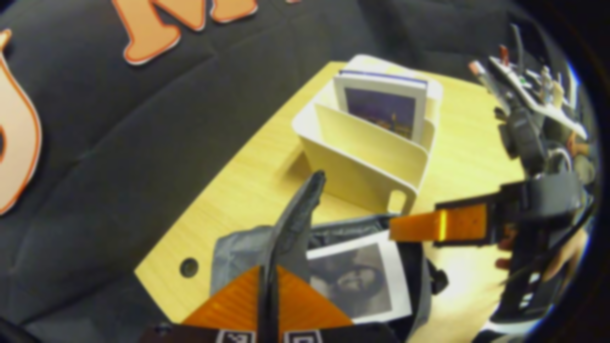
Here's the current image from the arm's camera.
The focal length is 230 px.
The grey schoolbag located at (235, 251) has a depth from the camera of 16.1 inches.
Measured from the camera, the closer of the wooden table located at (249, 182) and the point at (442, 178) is the point at (442, 178).
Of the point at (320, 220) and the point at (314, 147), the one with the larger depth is the point at (320, 220).
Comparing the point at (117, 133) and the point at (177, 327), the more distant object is the point at (117, 133).
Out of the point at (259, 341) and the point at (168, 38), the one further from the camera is the point at (168, 38).
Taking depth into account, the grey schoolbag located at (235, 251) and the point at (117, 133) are 13.8 inches apart.
